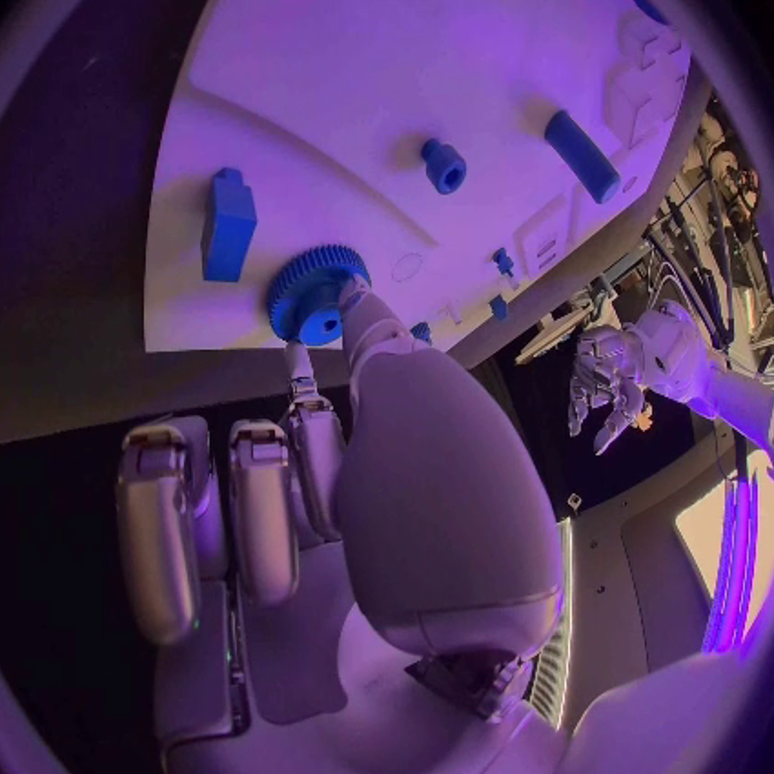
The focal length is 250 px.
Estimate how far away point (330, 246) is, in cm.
11.2
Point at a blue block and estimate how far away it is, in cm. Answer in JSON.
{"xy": [226, 224], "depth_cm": 5.6}
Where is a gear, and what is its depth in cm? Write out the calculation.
Pixel: (315, 294)
Edges: (287, 340), (342, 246)
Span in pixels = sqrt((342 - 287)^2 + (340 - 246)^2) = 109 px
Real span ≈ 5.3 cm
Depth = focal length * real span / span in pixels = 250 * 5.3 / 109 = 12.2 cm
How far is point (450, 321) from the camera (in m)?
0.280
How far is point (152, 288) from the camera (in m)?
0.080
